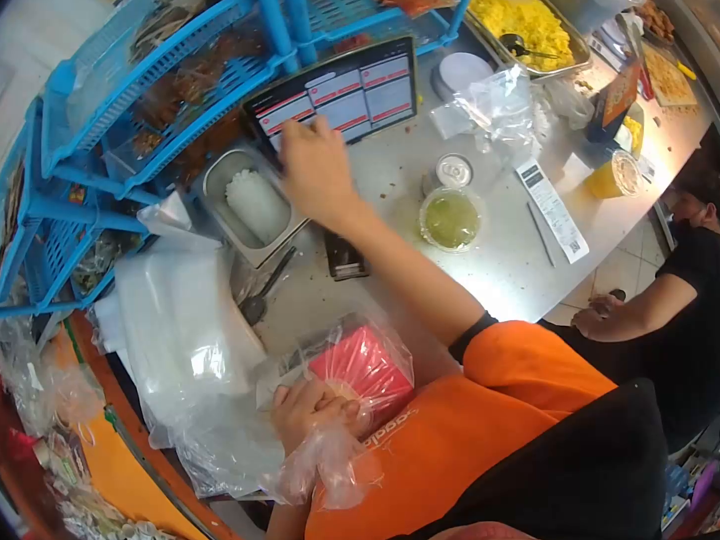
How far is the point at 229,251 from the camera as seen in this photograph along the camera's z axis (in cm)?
42.5

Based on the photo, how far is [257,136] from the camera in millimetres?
390

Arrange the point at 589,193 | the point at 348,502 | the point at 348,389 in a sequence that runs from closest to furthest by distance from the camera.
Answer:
1. the point at 348,502
2. the point at 348,389
3. the point at 589,193

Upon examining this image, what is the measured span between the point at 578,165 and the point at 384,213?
0.40 meters

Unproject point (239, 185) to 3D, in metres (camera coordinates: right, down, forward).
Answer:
(-0.197, -0.133, 0.454)

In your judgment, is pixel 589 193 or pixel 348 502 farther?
pixel 589 193

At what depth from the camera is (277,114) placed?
371 millimetres

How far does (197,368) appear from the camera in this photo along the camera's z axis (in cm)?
42.6

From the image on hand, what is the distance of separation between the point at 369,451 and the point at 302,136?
0.35m

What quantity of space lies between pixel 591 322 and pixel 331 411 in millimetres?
868

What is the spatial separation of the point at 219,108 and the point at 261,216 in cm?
18.7

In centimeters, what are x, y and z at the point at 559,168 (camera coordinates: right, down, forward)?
(37.4, -19.6, 46.9)

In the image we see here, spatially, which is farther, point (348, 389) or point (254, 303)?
point (254, 303)

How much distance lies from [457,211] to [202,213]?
39.4 cm

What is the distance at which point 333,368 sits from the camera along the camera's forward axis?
331 mm

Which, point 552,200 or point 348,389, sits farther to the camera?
point 552,200

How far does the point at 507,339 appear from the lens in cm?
27.9

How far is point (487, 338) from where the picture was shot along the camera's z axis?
0.30 m

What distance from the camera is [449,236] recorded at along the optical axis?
1.260 ft

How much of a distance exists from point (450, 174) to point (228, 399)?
1.638 feet

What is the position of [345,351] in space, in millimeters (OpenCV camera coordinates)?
(-18, 93, 342)

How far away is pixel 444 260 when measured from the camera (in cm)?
47.9

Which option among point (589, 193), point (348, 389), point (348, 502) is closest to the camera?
point (348, 502)
